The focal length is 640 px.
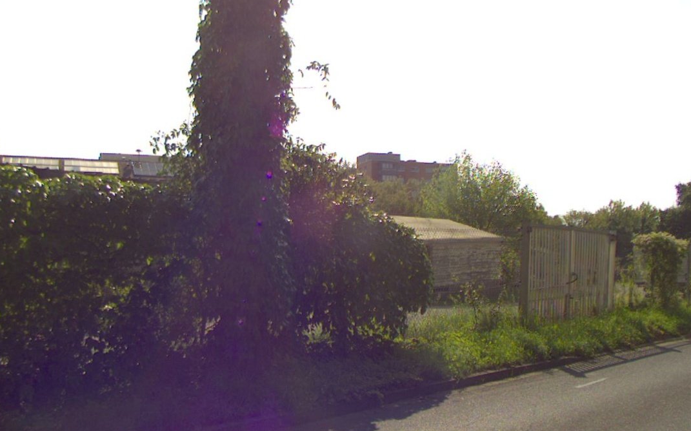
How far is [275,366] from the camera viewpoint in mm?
6987

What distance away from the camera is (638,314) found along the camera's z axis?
15479 mm

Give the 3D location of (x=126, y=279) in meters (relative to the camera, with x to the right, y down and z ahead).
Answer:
(-2.12, 0.59, 5.95)

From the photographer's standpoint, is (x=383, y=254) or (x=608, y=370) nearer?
(x=383, y=254)

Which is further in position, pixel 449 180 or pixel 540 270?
pixel 449 180

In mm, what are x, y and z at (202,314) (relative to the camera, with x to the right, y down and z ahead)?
(-1521, 1008, 6662)

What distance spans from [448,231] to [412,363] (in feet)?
50.6

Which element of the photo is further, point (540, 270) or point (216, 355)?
point (540, 270)

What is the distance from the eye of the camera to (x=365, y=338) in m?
8.85

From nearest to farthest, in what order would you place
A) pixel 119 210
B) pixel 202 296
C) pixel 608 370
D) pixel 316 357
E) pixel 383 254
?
pixel 119 210, pixel 202 296, pixel 316 357, pixel 383 254, pixel 608 370

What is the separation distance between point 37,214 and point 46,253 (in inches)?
16.6

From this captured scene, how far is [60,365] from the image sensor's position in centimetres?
537

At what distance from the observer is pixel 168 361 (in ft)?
21.7

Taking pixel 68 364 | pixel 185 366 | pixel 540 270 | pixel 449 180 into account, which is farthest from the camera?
pixel 449 180

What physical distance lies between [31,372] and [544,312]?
33.5 ft

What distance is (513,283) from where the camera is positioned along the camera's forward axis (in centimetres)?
1208

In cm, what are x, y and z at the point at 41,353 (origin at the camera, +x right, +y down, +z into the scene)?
(-276, 120, 543)

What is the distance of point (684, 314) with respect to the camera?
665 inches

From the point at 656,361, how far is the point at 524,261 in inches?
104

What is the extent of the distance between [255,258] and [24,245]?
7.60ft

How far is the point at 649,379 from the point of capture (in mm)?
9420

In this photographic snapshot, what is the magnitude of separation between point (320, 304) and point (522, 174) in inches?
1284

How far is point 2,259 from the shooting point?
4.91 metres
